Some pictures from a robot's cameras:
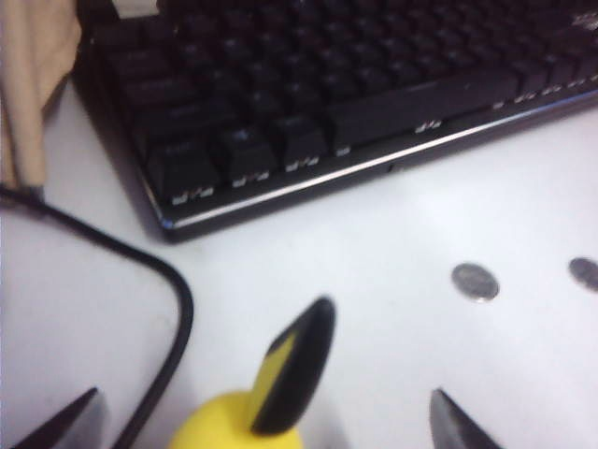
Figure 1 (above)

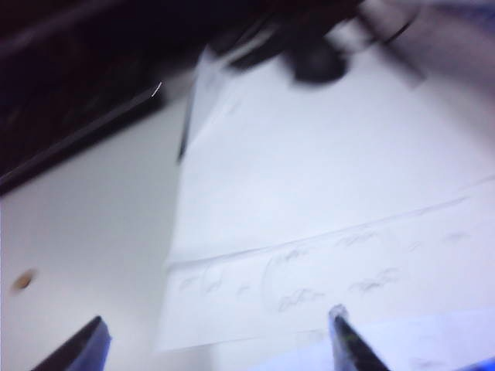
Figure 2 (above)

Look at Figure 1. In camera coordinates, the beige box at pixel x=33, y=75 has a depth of 15 centimetres.
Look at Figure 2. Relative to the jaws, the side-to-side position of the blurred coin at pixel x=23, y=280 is 20 centimetres left.
